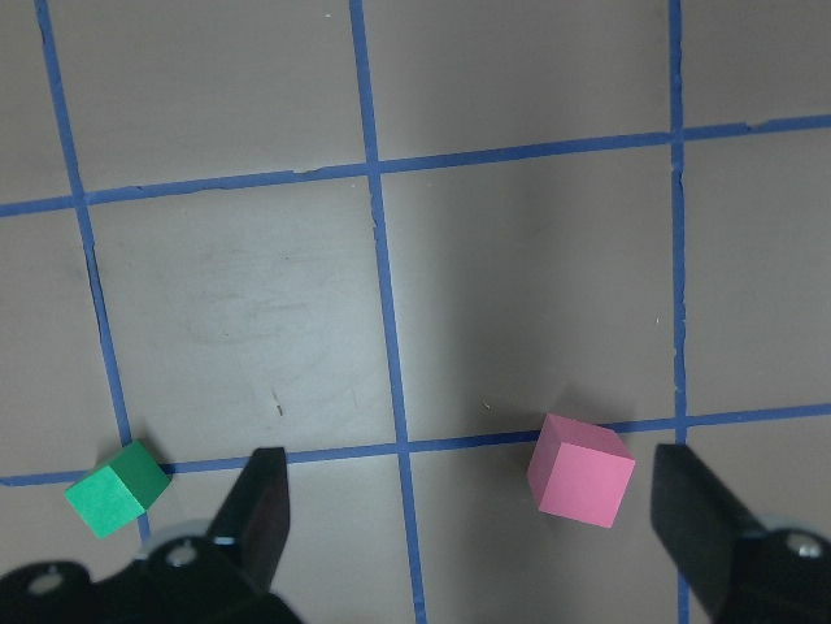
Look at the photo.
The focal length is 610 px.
(1) Suppose the pink cube seen at [581, 467] stays put and the green cube seen at [120, 490] is blown away from it. Would the green cube seen at [120, 490] drift to the right in the photo? Answer in JSON.
Solution: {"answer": "no"}
(2) A pointer held at the green cube seen at [120, 490] should indicate the pink cube seen at [581, 467]. Which way in the image does it aim horizontally, right or left? Answer in JSON.
Solution: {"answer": "right"}
